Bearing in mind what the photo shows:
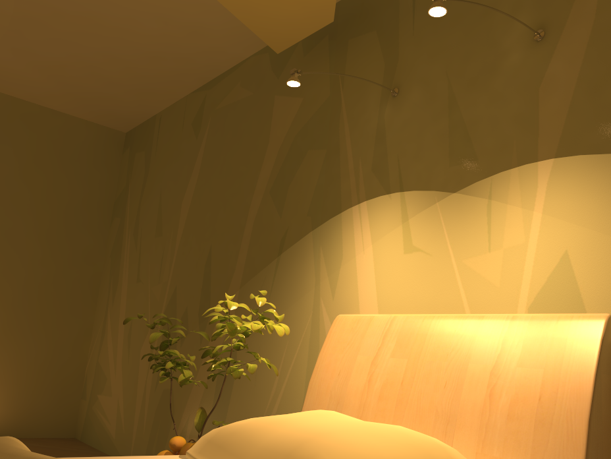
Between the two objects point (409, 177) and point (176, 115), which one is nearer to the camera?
point (409, 177)

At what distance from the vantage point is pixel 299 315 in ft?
8.34

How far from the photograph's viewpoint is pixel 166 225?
381 cm

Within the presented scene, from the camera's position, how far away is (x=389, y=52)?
2.45 meters

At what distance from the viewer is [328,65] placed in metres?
2.77

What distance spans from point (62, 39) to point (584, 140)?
293 centimetres

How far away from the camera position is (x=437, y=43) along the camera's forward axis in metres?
2.24

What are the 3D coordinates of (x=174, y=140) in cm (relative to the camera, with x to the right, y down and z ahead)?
(-90, -61, 400)

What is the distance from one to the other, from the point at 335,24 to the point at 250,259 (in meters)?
1.22

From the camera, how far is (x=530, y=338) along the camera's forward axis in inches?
62.9

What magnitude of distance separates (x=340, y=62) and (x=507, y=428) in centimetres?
179

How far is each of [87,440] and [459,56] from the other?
3537mm

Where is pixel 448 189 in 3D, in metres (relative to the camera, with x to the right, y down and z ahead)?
(0.50, -0.14, 2.05)

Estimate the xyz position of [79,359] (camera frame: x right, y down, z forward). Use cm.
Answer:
(-170, 98, 436)

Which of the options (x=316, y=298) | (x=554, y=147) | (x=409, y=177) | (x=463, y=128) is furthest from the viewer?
(x=316, y=298)

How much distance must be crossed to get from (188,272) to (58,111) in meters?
1.98

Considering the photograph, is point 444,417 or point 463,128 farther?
point 463,128

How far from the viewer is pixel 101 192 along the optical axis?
15.1 feet

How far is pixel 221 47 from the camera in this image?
3327 mm

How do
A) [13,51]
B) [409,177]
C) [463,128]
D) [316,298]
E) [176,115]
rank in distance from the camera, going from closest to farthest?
[463,128], [409,177], [316,298], [13,51], [176,115]

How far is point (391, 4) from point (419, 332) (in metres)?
1.43

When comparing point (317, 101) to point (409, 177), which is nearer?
point (409, 177)

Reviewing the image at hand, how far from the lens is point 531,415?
147 cm
